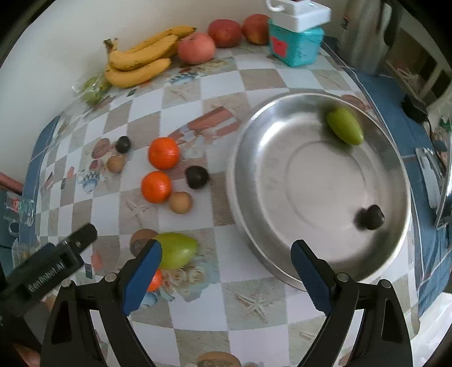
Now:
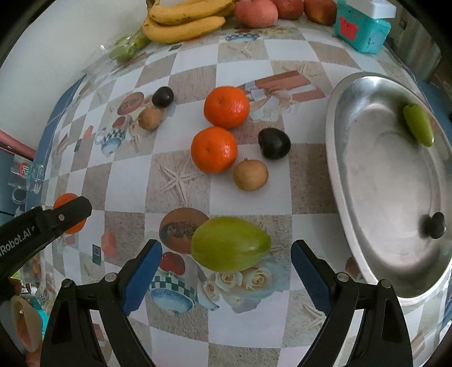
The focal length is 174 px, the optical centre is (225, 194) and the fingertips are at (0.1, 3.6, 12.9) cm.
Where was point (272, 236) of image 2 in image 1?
[202, 243]
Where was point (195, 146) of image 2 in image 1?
[142, 187]
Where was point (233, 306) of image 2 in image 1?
[184, 297]
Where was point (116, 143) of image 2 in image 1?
[94, 183]
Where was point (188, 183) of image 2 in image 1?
[144, 211]
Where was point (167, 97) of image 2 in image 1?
[125, 145]
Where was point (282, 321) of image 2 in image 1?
[222, 308]
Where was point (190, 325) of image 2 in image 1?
[159, 315]
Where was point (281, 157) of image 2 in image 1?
[202, 185]
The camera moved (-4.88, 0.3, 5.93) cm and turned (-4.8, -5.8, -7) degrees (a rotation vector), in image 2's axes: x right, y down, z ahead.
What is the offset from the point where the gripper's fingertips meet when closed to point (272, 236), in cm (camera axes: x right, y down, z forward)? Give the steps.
In image 1: (202, 243)
Lens distortion: too large to triangulate
Depth by eye ≈ 12.9 cm
Right of the camera ≈ 3.7 cm
Down from the camera ≈ 3.3 cm
From the fingertips = (right, down, depth) - fingertips = (3.7, 3.3, 12.9) - (0.1, 3.6, 12.9) = (3.6, -0.3, 0.0) cm
Between the fingers? maybe
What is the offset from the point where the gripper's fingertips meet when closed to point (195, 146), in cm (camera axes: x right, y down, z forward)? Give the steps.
In image 1: (142, 187)
Lens distortion: too large to triangulate
Depth by eye ≈ 12.6 cm
Right of the camera = (x - centre x) × depth / focal length = (195 - 225) × 12.6 / 174 = -2.2 cm
Down from the camera = (y - centre y) × depth / focal length = (146 - 194) × 12.6 / 174 = -3.5 cm
From the fingertips = (right, down, depth) - fingertips = (-2.2, -3.5, 12.6) - (0.1, 3.6, 12.9) = (-2.3, -7.1, -0.3) cm
Between the fingers? no
